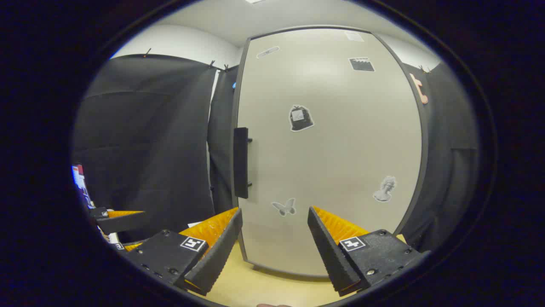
Estimate the camera's range to the spot at column 325, row 236. In inches, please.
3.2 inches or so.

Tell me which of the spot at column 290, row 86 and the spot at column 211, row 226 sits nearer to the lens.
The spot at column 211, row 226 is the nearer one.

Next, the distance between the spot at column 319, row 78 and the spot at column 290, row 86. In inches, please.
About 2.3 inches apart.

Estimate depth: the spot at column 309, row 56. In inches, please.
7.8 inches.

Camera distance of the spot at column 322, row 60 in inches?
Depth: 7.4 inches.

The spot at column 319, row 78 or the spot at column 259, row 198: which one is nearer the camera?
That's the spot at column 319, row 78.

